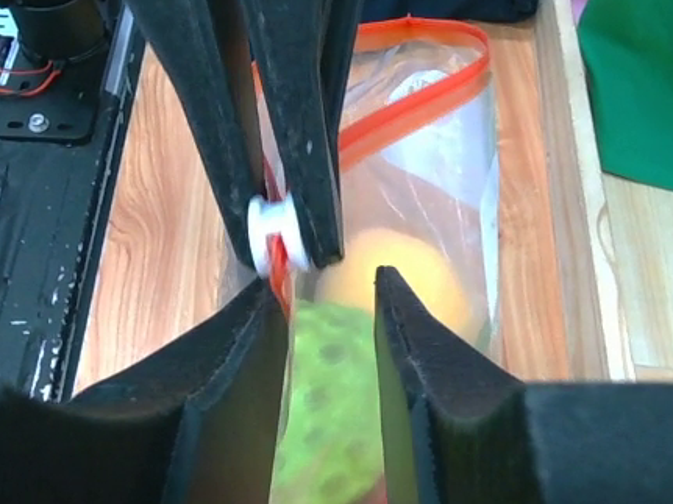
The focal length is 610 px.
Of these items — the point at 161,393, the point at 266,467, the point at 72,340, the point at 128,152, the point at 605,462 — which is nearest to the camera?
the point at 605,462

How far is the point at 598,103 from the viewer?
1.576ft

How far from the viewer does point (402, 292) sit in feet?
0.406

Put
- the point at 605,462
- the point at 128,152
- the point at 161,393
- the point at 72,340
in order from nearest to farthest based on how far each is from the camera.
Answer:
the point at 605,462 → the point at 161,393 → the point at 72,340 → the point at 128,152

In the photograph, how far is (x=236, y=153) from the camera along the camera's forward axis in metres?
0.109

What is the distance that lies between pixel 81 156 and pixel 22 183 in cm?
4.4

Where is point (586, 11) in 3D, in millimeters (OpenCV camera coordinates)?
(200, -192, 464)

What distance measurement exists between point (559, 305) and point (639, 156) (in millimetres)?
151

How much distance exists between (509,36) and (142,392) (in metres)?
0.555

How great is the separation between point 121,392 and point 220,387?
12 mm

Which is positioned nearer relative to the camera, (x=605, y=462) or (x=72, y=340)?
(x=605, y=462)

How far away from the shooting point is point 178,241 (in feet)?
1.392

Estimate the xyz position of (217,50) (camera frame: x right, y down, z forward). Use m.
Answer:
(-0.020, -0.034, 0.099)

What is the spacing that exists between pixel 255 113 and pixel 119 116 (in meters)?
0.397

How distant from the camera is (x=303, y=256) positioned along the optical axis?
0.401 ft

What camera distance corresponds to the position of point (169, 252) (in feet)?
1.378

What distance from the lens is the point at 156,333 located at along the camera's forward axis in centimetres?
39.4

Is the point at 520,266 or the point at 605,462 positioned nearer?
the point at 605,462

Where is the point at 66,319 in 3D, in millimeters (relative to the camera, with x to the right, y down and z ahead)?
(-171, 42, 394)

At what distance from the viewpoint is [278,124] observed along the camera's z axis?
0.107 metres

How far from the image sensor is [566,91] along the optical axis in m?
0.461

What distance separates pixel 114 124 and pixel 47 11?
0.297 ft

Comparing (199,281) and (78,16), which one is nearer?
(199,281)
